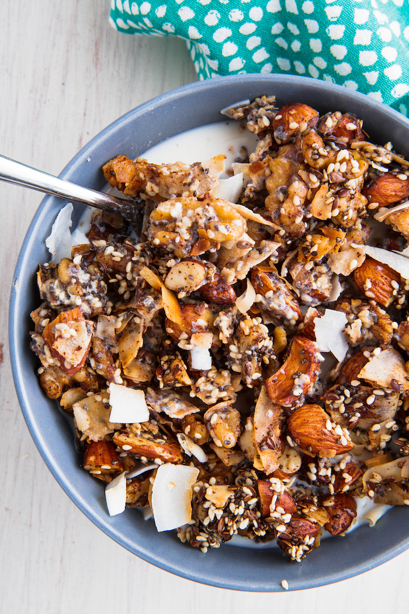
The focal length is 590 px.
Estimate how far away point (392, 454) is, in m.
0.22
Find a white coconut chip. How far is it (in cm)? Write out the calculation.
Location: (173, 495)
Opposite edges: (166, 530), (178, 465)
Span in pixels = sqrt((178 - 166)**2 + (530 - 465)**2) = 66 px
True span ~ 2.3 cm
Depth = focal length * true span / span in pixels = 590 * 2.3 / 66 = 20.6 cm
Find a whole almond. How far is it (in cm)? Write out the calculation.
Location: (318, 431)
Opposite edges: (290, 415), (347, 450)
Span in pixels = sqrt((347 - 290)**2 + (450 - 415)**2) = 67 px
True span ~ 2.3 cm
Depth = focal length * true span / span in pixels = 590 * 2.3 / 67 = 20.3 cm
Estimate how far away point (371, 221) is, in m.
0.22
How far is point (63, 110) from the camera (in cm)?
24.7
